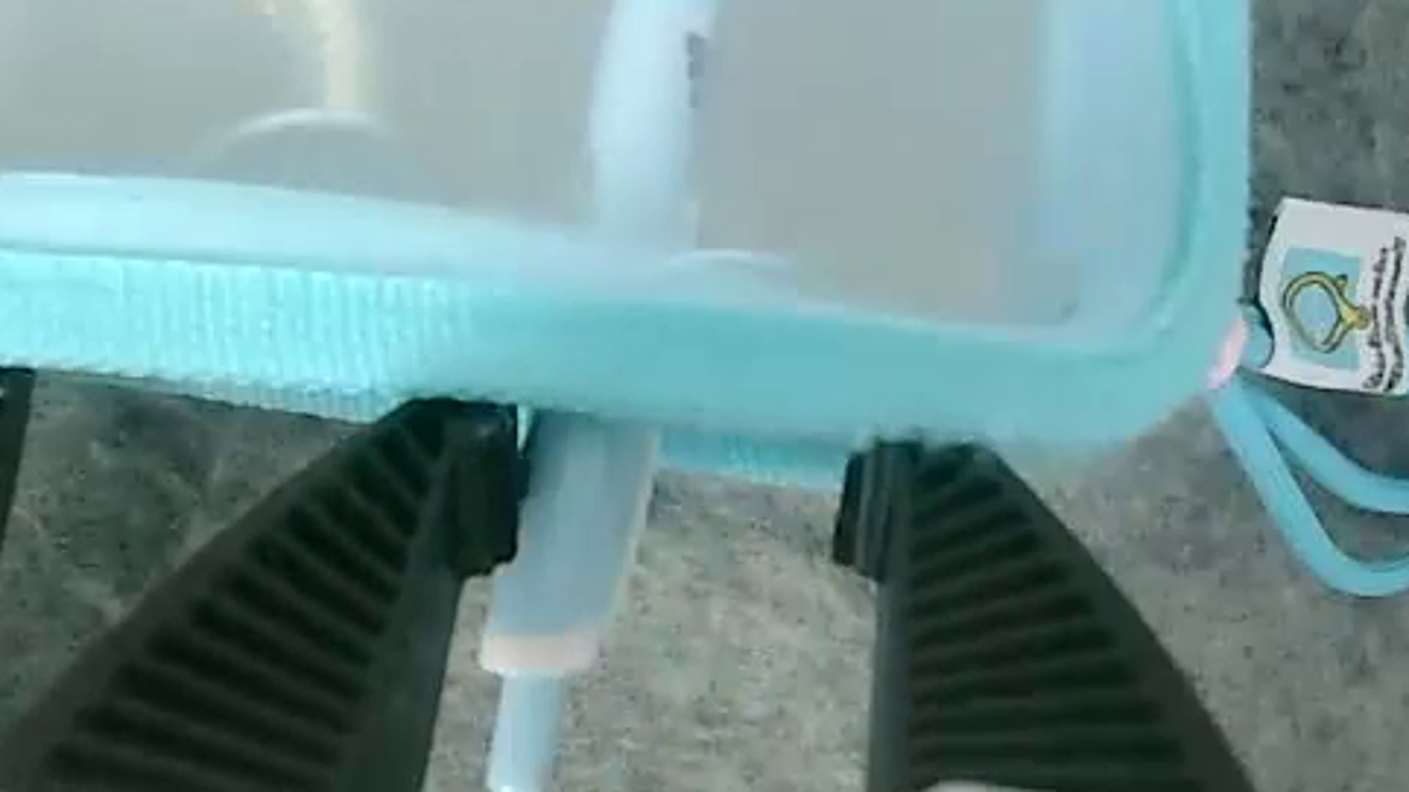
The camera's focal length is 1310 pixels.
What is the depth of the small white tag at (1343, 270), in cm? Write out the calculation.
Actual size ≈ 3.1 cm
Endpoints: (1329, 386), (1351, 206)
Size in the image = √((1351 - 1329)² + (386 - 206)²) = 181 px
Depth = focal length × actual size / size in the image = 1310 × 3.1 / 181 = 22.4 cm
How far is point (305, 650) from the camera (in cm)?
9.1
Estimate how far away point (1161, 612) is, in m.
0.24
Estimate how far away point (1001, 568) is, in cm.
10.1
